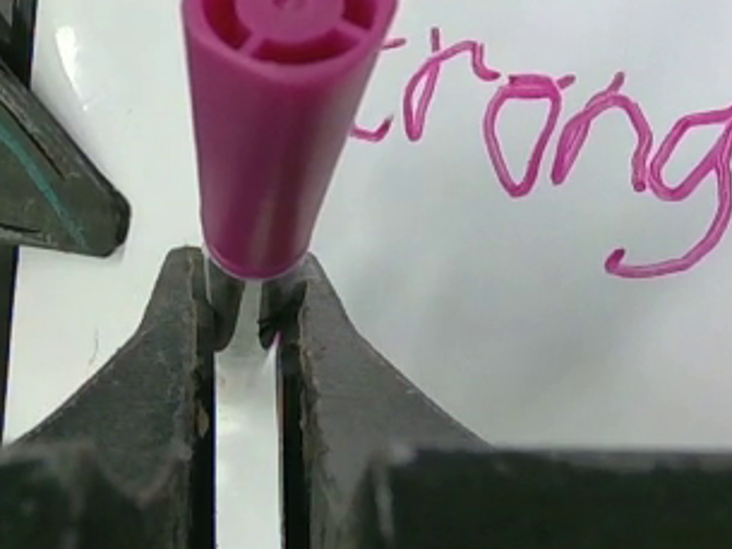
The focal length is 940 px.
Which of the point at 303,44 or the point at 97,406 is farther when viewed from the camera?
the point at 97,406

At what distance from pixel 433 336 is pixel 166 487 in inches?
4.92

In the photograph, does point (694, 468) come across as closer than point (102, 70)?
Yes

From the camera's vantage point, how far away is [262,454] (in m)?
0.215

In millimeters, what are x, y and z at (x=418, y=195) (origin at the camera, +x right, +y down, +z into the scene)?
(10, -16, 187)

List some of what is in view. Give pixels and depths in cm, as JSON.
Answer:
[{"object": "marker", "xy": [282, 106], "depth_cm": 6.1}]

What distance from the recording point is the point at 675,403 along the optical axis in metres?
0.184

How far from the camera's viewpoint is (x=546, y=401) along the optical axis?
19.1 cm

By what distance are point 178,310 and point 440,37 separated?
82mm

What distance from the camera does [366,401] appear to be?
9.4 cm

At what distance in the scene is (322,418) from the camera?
0.090 m

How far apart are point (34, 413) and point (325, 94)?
0.638ft

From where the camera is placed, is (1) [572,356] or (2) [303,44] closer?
(2) [303,44]

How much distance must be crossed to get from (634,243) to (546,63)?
37mm

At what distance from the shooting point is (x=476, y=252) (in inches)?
7.35

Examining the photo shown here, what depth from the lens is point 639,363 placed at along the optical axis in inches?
7.23

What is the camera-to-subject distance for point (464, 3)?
0.173 m

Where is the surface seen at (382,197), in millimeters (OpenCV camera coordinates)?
(3, -16, 189)
